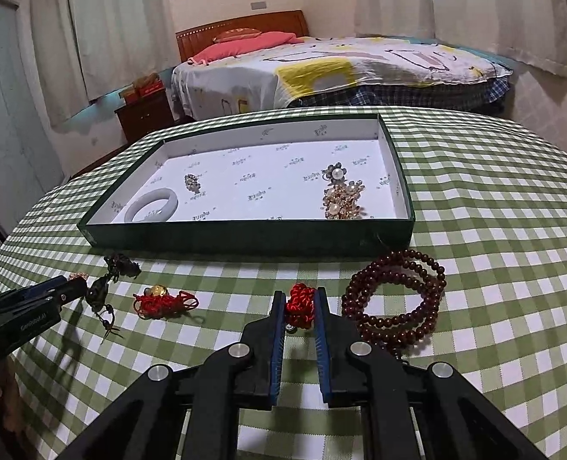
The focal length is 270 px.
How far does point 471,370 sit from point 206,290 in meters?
0.18

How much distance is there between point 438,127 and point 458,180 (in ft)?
0.56

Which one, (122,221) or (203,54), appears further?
(203,54)

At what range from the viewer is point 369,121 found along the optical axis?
305mm

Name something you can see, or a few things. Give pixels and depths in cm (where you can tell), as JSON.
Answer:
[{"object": "white bangle", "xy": [152, 210]}, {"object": "dark red bead bracelet", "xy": [396, 296]}, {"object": "bed", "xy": [331, 69], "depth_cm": 56.8}, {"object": "red knot charm", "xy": [300, 304], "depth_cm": 11.7}, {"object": "green jewelry box", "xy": [249, 237], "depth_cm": 18.6}]

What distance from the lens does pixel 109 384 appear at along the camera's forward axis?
132mm

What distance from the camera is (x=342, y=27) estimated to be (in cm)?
190.5

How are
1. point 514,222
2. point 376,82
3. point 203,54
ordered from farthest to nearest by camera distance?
1. point 203,54
2. point 376,82
3. point 514,222

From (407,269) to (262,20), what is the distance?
2.89 metres

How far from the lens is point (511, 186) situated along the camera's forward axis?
0.21 metres

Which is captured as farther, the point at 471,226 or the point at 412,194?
the point at 412,194

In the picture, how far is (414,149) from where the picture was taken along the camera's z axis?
0.958ft

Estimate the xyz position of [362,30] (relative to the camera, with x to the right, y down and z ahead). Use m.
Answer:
(0.613, -1.634, 1.640)

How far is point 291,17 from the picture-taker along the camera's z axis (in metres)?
2.16

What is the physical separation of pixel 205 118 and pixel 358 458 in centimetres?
150.0

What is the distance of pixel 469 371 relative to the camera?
10.4 cm

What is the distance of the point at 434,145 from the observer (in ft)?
0.95

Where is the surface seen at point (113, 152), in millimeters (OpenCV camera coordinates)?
(-1678, -759, 2126)
